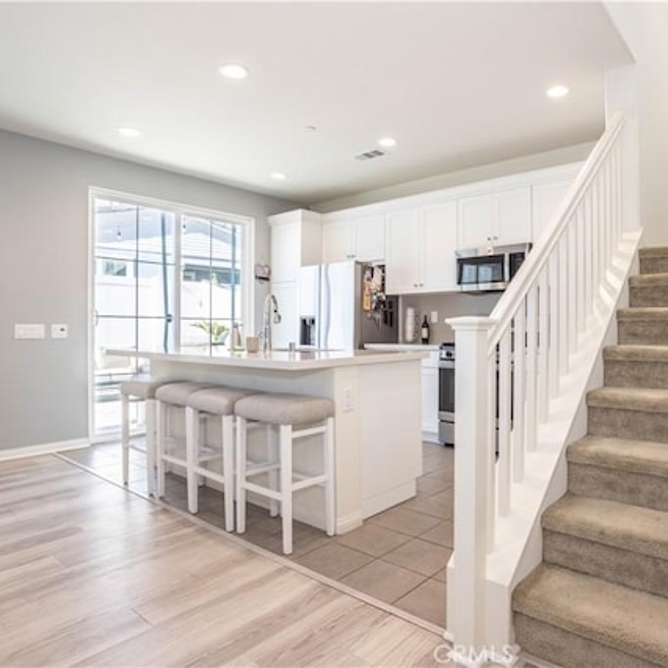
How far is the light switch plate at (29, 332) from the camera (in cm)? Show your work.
Endpoints: (13, 331), (45, 331)
Actual size: about 26.8 cm
Size in pixels = 45 - 13 = 32 px
Focal length: about 500 px
Depth = focal length * actual size / size in pixels = 500 * 26.8 / 32 = 418.8 cm
